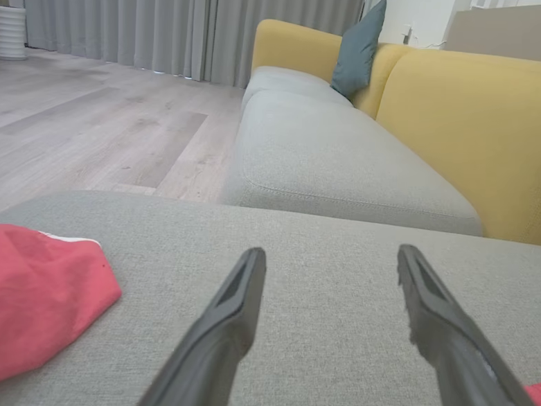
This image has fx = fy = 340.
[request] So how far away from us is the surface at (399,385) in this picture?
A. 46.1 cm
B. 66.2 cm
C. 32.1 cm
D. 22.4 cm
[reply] D. 22.4 cm
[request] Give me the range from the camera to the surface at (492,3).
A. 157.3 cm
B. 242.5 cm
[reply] A. 157.3 cm
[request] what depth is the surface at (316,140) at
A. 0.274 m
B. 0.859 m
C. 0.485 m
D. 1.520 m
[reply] B. 0.859 m
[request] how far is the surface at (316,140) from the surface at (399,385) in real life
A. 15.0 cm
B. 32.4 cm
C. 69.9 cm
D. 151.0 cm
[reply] C. 69.9 cm
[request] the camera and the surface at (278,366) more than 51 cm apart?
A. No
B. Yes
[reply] A. No
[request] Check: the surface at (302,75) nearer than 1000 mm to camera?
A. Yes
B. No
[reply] B. No
